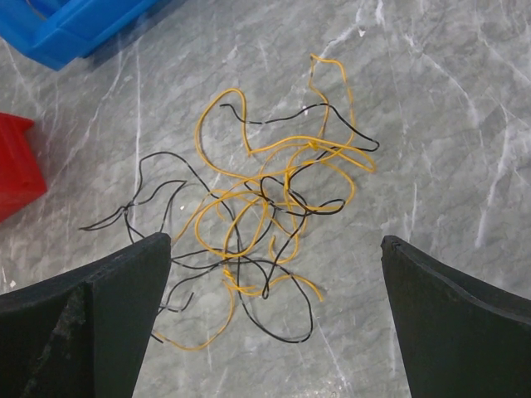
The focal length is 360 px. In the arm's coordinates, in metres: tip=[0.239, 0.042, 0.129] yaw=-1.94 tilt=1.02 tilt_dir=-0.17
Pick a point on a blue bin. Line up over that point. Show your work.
Blue bin: pixel (55, 29)
Where the gripper would land: (332, 241)
Error right in the image ≈ -0.213 m
Error up in the image ≈ 0.170 m
Image right, in the arm's axes = (cos(yaw), sin(yaw)) = (cos(-1.94), sin(-1.94)) = (-0.361, -0.933)
Image up, in the arm's axes = (-sin(yaw), cos(yaw)) = (0.933, -0.361)
Move = error right × image right + error up × image up = -0.213 × (-0.361, -0.933) + 0.170 × (0.933, -0.361) = (0.236, 0.137) m
Goal = tip + move = (0.239, 0.042) + (0.236, 0.137) = (0.475, 0.179) m
Length of the move = √(0.236² + 0.137²) = 0.273 m
Already lined up (within 0.02 m)? 0.273 ≥ 0.02, so no
